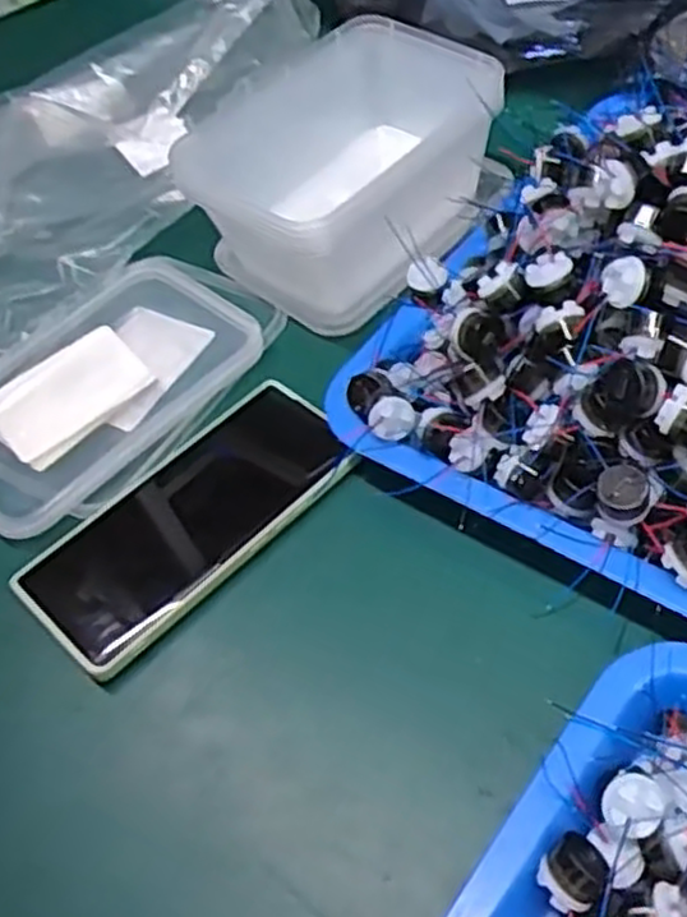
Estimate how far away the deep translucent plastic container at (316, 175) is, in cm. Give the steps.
Edges: (231, 277), (490, 55)
Actual size ≈ 20.1 cm
Apparent size = √((490 - 231)² + (277 - 55)²) = 341 px
Focal length ≈ 890 px
Depth = focal length × actual size / apparent size = 890 × 20.1 / 341 = 52.5 cm
